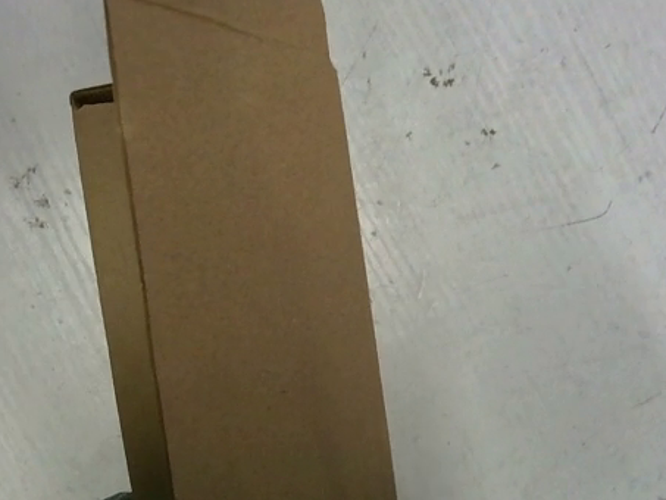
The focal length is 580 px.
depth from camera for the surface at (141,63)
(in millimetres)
89
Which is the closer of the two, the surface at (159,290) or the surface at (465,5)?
surface at (159,290)
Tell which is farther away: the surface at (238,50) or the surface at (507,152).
surface at (507,152)
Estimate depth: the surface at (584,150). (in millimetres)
213
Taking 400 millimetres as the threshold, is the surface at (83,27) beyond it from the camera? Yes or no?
no
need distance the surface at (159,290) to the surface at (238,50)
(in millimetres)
42
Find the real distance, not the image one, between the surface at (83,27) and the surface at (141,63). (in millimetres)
142
